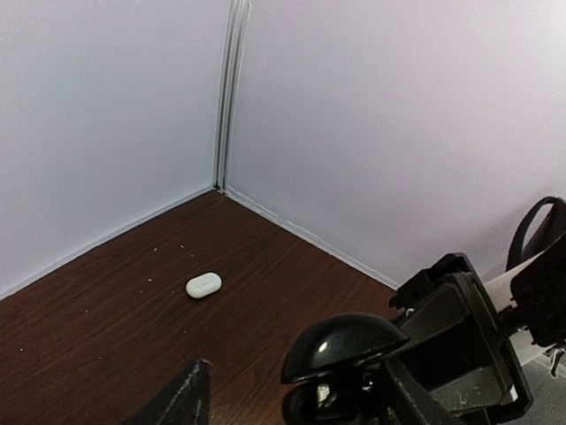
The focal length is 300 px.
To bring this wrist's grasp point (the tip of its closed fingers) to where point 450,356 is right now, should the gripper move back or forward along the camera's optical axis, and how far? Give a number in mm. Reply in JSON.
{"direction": "forward", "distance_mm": 32}

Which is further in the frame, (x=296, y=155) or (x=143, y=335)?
(x=296, y=155)

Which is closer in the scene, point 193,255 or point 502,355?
point 502,355

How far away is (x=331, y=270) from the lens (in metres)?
0.629

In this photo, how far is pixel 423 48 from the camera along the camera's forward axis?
1.452 feet

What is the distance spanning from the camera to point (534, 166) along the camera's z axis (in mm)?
405

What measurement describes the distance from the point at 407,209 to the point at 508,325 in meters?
0.492

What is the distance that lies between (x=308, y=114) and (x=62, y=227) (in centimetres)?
57.9

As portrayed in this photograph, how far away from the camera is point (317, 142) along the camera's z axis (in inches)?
25.39

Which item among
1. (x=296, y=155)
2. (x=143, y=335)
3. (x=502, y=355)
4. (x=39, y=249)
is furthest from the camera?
(x=296, y=155)

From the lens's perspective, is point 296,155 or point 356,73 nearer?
point 356,73

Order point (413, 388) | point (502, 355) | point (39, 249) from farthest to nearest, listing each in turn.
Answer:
point (39, 249)
point (502, 355)
point (413, 388)

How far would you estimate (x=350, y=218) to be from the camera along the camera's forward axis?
673 millimetres

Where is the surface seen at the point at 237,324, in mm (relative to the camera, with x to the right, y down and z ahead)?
(-90, 173, 476)

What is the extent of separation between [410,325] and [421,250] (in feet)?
1.754

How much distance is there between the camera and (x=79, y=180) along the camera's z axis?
483 mm

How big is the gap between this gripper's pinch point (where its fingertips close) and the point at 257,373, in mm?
365

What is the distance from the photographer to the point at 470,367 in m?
0.114

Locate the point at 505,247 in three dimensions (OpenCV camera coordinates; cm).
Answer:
(42.9, 5.1, 48.8)

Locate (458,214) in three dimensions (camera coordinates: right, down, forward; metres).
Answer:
(0.331, -0.014, 0.524)

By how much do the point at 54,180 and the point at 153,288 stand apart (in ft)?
0.931

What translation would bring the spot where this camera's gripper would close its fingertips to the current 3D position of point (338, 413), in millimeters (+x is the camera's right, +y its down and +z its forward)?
(15, 12, -7)

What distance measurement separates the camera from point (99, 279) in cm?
48.3

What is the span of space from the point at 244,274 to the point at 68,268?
1.210 ft

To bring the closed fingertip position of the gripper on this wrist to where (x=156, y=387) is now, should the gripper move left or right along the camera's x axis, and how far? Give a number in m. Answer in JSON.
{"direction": "left", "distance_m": 0.195}

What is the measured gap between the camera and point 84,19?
1.128 feet

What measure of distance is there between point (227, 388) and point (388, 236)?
44.9 centimetres
